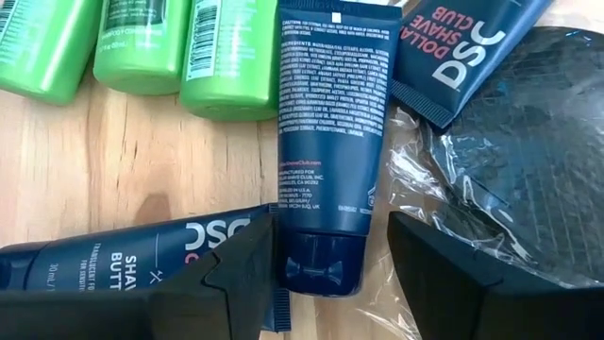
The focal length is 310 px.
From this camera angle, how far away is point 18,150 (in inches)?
5.51

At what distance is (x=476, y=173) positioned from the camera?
3.79 inches

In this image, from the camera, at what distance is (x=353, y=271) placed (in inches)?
3.60

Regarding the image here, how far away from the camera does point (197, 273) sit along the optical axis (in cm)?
6.3

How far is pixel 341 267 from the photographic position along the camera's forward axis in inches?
3.52

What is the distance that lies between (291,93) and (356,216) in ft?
0.142

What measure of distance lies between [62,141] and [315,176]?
0.124 metres

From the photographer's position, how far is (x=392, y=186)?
11.0 cm

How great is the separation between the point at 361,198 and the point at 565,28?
0.304 ft

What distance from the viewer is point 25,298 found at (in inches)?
1.34

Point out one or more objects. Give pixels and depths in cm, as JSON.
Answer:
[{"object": "round dark case", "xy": [538, 142], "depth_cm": 9.4}]

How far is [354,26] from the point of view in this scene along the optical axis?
0.333ft

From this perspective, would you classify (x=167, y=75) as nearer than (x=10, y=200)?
Yes

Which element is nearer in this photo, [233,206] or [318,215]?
[318,215]

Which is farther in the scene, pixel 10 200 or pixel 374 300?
pixel 10 200

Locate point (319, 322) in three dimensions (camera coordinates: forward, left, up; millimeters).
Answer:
(109, -4, -55)

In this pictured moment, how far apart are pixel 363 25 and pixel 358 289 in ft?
0.281

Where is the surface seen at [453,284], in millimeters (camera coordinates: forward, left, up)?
(68, -32, -26)
